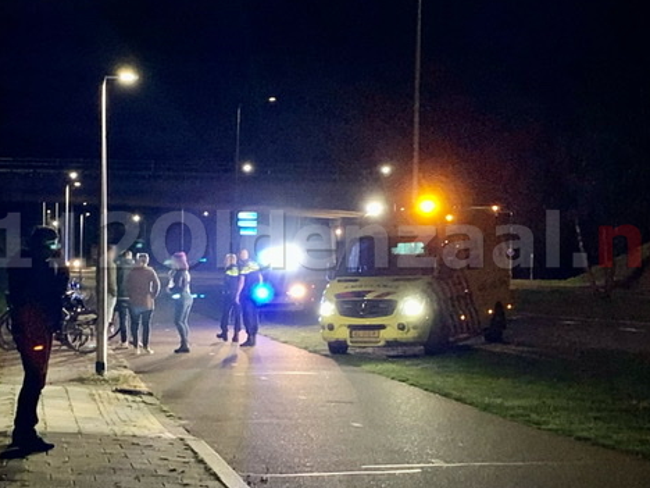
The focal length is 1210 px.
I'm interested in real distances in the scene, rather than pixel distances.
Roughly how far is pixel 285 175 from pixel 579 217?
2142 cm

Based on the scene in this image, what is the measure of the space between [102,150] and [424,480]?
908 centimetres

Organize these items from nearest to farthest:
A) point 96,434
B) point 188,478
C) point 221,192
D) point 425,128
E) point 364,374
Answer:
point 188,478 < point 96,434 < point 364,374 < point 425,128 < point 221,192

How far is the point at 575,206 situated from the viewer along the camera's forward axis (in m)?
42.9

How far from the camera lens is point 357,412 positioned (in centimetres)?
1392

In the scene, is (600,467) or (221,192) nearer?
(600,467)

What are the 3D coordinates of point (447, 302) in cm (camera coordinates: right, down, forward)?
(220, 104, 2157)

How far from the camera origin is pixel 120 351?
73.7 feet

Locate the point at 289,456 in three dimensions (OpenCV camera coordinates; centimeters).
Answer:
(-32, 192, 1093)

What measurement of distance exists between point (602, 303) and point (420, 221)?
1992 centimetres

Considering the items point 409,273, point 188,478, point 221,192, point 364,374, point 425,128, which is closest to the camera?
point 188,478

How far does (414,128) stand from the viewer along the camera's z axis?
26681mm

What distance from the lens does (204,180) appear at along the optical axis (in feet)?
207

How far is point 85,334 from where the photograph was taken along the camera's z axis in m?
22.8

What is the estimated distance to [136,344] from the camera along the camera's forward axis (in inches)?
873

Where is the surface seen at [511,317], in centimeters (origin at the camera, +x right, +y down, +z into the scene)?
(514, 203, 3323)

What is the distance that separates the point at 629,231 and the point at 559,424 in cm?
3764

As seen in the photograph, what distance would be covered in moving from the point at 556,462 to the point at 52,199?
56117 millimetres

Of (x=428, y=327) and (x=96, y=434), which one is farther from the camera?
(x=428, y=327)

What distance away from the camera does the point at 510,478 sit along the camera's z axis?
9880 millimetres

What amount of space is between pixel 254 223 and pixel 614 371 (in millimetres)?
26201

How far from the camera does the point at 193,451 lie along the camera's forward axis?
10725mm

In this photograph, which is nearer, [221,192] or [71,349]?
[71,349]
